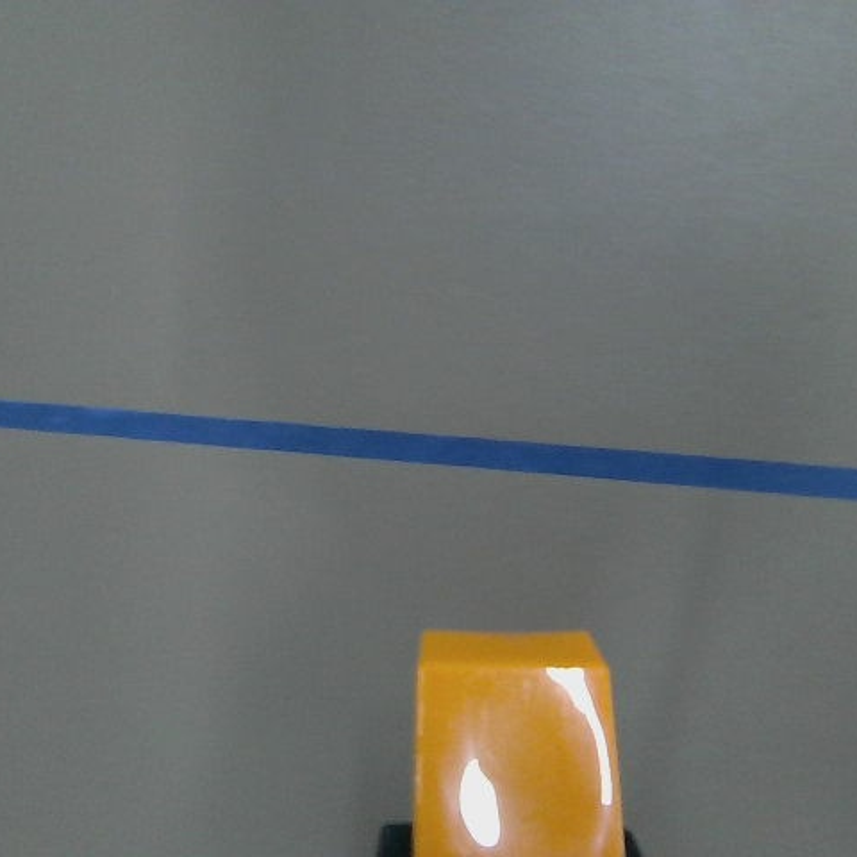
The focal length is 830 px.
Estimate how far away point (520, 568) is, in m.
0.27
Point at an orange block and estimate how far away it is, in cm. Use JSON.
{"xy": [518, 768], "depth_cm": 14.1}
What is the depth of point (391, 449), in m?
0.27
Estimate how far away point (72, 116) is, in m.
0.29
